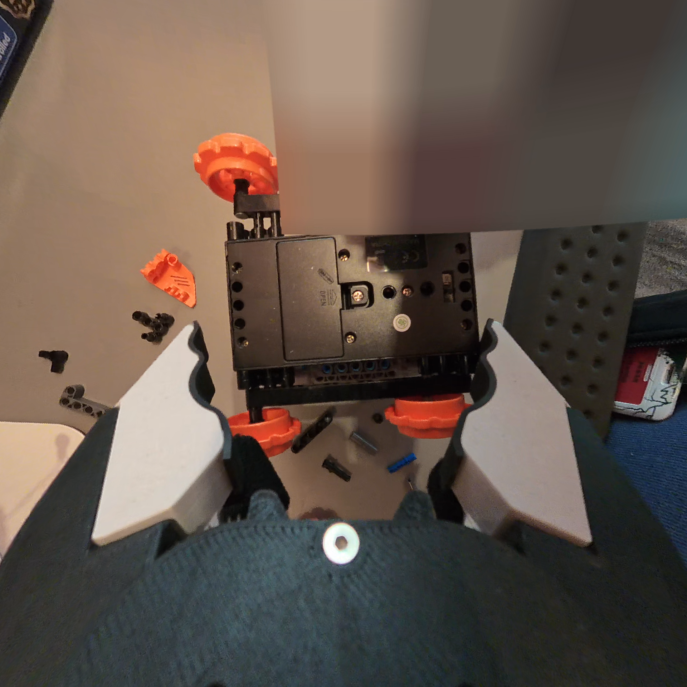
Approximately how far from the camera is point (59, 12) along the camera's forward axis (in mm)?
215

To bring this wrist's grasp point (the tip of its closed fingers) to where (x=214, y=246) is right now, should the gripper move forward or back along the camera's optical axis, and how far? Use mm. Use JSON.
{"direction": "forward", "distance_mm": 70}

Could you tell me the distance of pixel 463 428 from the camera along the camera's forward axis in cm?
7.4

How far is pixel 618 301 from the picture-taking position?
0.771 ft

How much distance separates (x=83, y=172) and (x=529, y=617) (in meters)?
0.324

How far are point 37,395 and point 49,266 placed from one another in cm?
9.3

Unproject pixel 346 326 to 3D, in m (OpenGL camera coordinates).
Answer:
(0.001, 0.007, -0.117)

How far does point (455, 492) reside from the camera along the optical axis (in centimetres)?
7.4

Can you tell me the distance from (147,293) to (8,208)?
11.2cm

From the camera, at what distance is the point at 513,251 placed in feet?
0.816

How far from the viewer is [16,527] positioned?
0.197m

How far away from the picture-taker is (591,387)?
0.230 m

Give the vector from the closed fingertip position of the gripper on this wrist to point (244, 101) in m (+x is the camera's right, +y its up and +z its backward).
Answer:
(-0.079, 0.177, -0.077)

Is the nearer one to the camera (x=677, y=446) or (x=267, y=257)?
(x=267, y=257)

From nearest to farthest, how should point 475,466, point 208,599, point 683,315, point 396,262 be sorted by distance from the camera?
point 208,599 → point 475,466 → point 396,262 → point 683,315

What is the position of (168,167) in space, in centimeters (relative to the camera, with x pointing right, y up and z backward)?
(-13.4, 13.4, -22.0)

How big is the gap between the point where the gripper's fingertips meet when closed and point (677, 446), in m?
0.227

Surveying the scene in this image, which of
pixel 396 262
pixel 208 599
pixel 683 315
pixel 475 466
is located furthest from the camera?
pixel 683 315

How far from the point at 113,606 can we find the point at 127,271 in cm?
23.2

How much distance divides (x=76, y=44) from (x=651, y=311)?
486mm

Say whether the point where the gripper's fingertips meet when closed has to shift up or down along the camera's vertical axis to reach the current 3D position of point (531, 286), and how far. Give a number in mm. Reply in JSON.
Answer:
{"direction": "up", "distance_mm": 31}

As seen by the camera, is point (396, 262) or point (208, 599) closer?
point (208, 599)

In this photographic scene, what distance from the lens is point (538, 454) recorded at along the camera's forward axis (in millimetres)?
68

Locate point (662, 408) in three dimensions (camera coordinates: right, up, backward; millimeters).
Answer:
(222, -45, -200)

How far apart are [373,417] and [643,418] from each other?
0.659ft

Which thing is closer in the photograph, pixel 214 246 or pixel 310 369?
pixel 310 369

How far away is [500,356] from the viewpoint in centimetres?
10.1
